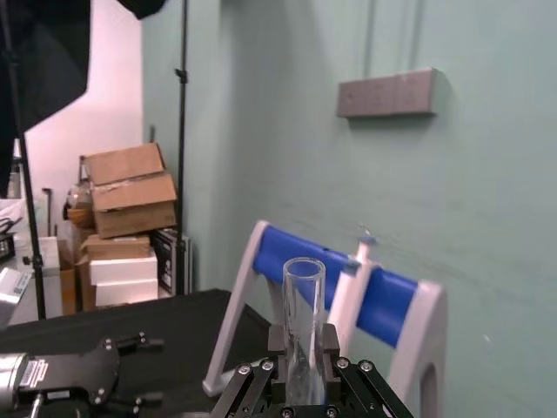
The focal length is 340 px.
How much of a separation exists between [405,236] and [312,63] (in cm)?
58.1

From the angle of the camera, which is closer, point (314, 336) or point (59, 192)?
point (314, 336)

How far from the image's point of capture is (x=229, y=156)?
1458mm

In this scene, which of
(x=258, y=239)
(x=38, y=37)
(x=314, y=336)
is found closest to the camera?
(x=314, y=336)

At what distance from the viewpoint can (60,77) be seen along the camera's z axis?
1089mm

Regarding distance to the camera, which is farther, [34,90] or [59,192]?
[59,192]

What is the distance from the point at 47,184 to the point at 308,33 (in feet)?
7.09

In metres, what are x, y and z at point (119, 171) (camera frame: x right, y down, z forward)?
(-0.825, -0.216, 1.735)

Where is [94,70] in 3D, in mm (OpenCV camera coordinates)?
(-1292, -990, 2340)

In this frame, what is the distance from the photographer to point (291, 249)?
1.559 feet

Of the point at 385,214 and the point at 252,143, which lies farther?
the point at 252,143

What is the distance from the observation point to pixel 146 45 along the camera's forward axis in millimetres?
2366

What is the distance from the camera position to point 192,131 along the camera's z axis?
1770 millimetres

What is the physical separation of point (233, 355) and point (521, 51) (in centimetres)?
75.3

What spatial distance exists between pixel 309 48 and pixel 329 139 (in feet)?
0.96

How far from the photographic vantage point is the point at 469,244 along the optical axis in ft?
2.21

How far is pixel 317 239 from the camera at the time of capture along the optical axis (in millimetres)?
1037

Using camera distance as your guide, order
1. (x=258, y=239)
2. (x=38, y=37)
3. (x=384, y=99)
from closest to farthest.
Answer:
(x=258, y=239) → (x=384, y=99) → (x=38, y=37)

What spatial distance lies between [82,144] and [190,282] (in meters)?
1.37

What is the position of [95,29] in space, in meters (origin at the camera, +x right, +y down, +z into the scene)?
(-1.265, -1.257, 2.300)

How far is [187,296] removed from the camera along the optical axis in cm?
87.6

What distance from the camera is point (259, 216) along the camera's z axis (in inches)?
50.76

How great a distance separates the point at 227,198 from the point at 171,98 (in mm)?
914
